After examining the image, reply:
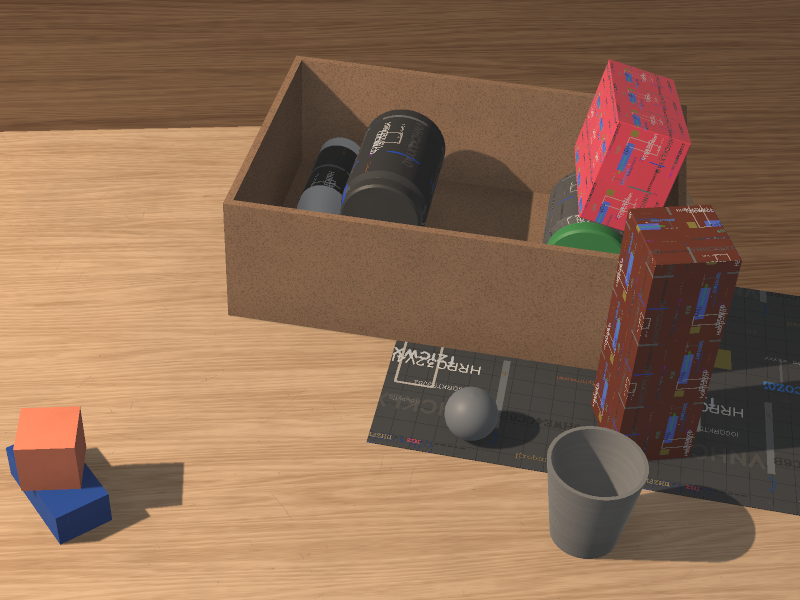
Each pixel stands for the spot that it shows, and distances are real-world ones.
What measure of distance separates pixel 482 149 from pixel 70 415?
0.530m

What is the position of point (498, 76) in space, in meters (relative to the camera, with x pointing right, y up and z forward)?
(0.230, 0.522, 3.023)

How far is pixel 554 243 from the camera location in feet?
3.757

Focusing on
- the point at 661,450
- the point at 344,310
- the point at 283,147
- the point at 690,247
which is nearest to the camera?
the point at 690,247

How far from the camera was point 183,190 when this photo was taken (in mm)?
1293

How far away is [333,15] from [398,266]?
2255 mm

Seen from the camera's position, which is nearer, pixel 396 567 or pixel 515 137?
pixel 396 567

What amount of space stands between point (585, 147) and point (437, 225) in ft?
0.569

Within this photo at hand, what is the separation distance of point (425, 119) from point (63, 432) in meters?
0.478

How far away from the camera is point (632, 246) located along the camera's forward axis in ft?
3.110

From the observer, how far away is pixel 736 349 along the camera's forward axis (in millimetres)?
1141

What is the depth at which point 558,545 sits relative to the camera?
0.956m

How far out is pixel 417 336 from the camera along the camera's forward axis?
112.3cm

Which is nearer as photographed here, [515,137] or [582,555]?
[582,555]

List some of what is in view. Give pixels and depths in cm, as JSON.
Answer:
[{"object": "box", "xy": [629, 145], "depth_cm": 105.5}, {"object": "cup", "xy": [592, 474], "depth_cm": 96.9}]

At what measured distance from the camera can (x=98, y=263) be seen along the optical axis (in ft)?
3.922

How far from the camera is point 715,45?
3.193 metres

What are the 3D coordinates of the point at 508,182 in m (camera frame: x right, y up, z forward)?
(0.110, 0.119, 1.310)
